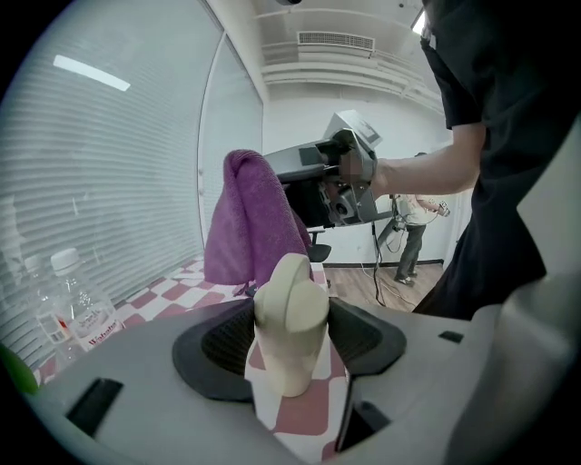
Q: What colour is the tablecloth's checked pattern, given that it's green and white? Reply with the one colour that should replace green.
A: Pink
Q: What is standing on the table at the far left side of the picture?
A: Clear plastic bottles with white caps are standing there.
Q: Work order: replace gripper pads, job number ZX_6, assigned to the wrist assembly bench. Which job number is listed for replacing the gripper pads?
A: ZX_6
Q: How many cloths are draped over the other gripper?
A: One cloth
Q: Is the container at <290, 325> out past 200 millimetres from the camera? Write 1 for yes and 0 for no.
A: 0
